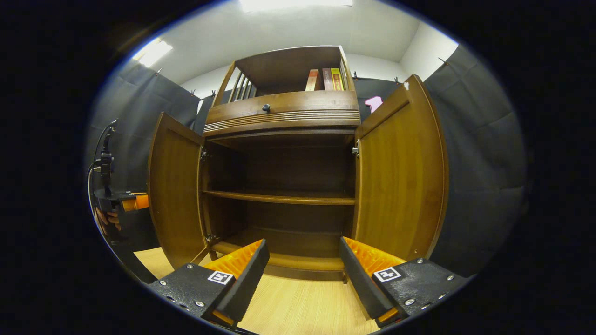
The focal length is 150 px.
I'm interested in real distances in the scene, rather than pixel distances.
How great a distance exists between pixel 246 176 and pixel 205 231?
1.473 ft

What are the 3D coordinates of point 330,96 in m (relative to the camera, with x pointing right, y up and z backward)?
(0.105, 0.281, -0.424)

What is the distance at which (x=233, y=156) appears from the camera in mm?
710

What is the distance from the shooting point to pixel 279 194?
53.1 centimetres

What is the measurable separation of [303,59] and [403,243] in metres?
0.946

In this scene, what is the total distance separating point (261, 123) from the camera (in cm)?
46.0

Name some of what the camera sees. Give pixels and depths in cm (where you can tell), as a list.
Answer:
- wooden floor (298,307)
- wooden shoe cabinet (283,116): 44.7 cm
- knob (265,108): 43.8 cm

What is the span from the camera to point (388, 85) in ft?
2.866

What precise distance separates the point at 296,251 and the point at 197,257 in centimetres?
42.9

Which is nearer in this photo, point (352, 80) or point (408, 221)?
point (408, 221)

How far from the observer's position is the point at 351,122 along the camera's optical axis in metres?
0.400

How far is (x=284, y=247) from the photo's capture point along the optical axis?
596 millimetres

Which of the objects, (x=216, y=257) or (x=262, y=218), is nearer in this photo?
(x=216, y=257)

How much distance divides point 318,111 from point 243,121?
261 millimetres

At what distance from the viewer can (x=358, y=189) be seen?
1.229 ft

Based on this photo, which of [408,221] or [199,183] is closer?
[408,221]

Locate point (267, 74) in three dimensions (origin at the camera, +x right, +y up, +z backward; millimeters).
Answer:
(-202, 711, -757)

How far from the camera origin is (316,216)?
77.0 cm
